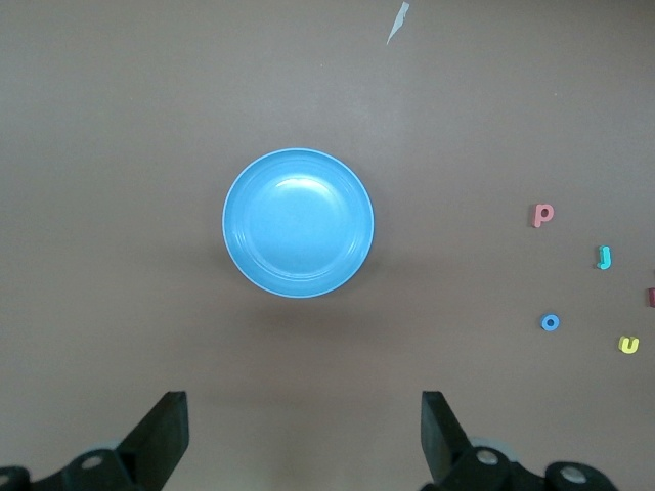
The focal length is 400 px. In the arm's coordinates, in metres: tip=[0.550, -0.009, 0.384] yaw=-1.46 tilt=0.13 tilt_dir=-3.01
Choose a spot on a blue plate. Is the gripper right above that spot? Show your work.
Blue plate: pixel (299, 210)
Where the gripper would land: (321, 234)
Gap right in the image ≈ -0.029 m
Gap up in the image ≈ 0.033 m
Image right, in the arm's axes = (cos(yaw), sin(yaw)) = (cos(-1.46), sin(-1.46)) = (0.111, -0.994)
Image up, in the arm's axes = (-sin(yaw), cos(yaw)) = (0.994, 0.111)
Move = gap right * image right + gap up * image up = -0.029 * (0.111, -0.994) + 0.033 * (0.994, 0.111) = (0.030, 0.032) m
Goal = tip + move = (0.550, -0.009) + (0.030, 0.032) = (0.580, 0.023) m
Distance to move = sqrt(0.030^2 + 0.032^2) = 0.044 m
Lined up (within 0.02 m)? 0.044 >= 0.02, so no
